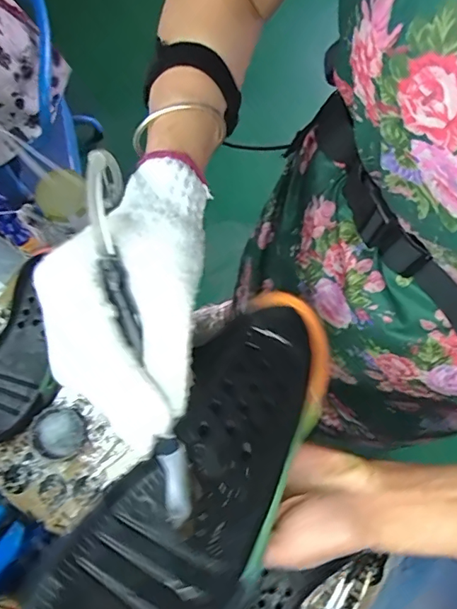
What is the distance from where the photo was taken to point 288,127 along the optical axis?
613 millimetres

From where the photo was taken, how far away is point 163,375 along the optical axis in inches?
9.53

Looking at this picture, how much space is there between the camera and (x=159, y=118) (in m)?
0.304

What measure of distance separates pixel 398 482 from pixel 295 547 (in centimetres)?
8.0

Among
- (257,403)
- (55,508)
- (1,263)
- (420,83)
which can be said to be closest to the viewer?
(420,83)

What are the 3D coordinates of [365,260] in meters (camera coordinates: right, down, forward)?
(0.100, -0.032, 0.357)

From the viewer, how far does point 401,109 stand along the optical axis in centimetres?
22.2

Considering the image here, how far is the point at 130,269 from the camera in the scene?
23.9 centimetres

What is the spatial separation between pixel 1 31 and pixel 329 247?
33.49 inches

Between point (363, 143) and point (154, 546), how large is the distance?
266mm

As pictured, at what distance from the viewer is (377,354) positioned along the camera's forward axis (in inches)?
15.09

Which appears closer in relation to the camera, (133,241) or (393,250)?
(133,241)

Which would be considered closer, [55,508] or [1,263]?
[55,508]

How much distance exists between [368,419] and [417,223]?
12.62 inches

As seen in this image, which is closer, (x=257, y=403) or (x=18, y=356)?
(x=257, y=403)

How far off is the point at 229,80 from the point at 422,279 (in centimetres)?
19.4

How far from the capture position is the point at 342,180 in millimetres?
386

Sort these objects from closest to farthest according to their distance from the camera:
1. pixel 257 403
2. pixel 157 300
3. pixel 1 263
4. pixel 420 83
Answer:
pixel 420 83
pixel 157 300
pixel 257 403
pixel 1 263

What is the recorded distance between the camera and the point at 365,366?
41.1 cm

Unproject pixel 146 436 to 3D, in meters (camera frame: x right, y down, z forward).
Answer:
(-0.042, 0.067, 0.240)

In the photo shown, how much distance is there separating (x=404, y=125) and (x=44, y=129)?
3.067 ft

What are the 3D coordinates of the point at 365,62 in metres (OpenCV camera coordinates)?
(0.063, -0.112, 0.229)

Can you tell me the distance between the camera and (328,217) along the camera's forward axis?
390 millimetres
